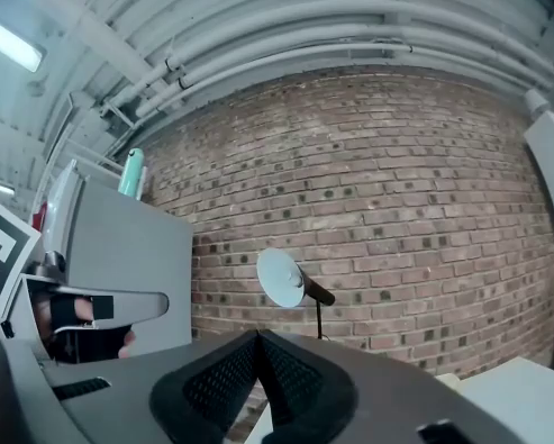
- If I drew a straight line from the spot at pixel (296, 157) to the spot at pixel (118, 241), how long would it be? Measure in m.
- 0.755 m.
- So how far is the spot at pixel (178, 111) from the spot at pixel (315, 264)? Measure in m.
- 1.596 m.
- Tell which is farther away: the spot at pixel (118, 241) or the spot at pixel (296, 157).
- The spot at pixel (296, 157).
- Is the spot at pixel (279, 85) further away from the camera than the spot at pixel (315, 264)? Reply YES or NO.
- YES.
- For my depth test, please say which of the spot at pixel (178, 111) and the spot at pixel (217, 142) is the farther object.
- The spot at pixel (178, 111).
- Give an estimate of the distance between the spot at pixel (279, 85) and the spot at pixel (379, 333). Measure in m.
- 1.403 m.
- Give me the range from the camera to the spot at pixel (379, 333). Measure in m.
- 0.485 m.
